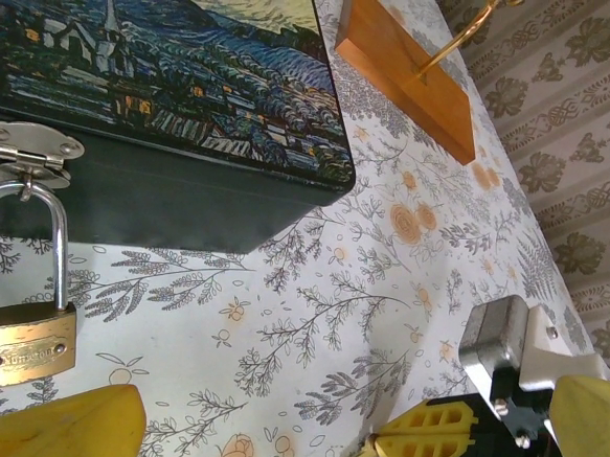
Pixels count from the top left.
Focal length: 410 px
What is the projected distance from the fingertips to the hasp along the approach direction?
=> Looks like 0.043 metres.
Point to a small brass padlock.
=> (35, 349)
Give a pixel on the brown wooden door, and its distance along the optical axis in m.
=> This image doesn't seem to have a brown wooden door in it.
